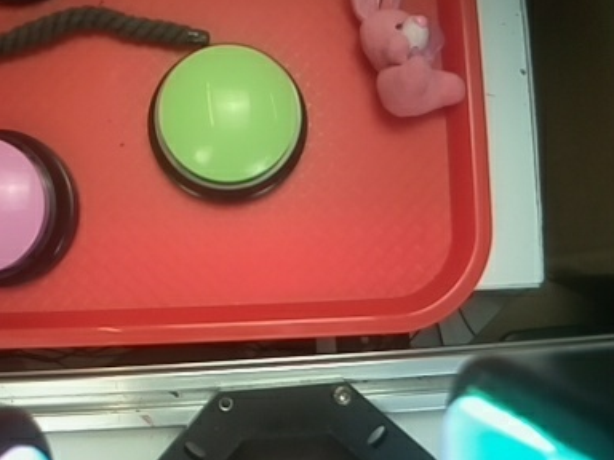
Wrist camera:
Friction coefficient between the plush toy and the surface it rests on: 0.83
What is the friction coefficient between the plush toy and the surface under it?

It is 0.83.

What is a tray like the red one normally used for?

It is normally used for carrying or holding items together, such as food and dishes.

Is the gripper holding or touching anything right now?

No, the gripper doesn't appear to be holding or touching anything.

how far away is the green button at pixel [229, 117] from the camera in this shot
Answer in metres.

0.283 m.

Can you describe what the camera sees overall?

A red tray with raised edges sits on a pale surface, holding two round domed buttons with black bases, one green and one pink, along with a small pink plush toy and a dark twisted cord. Below the tray is a metal rail, and dark parts that look like the gripper show along the bottom edge, with a teal glow at the lower right.

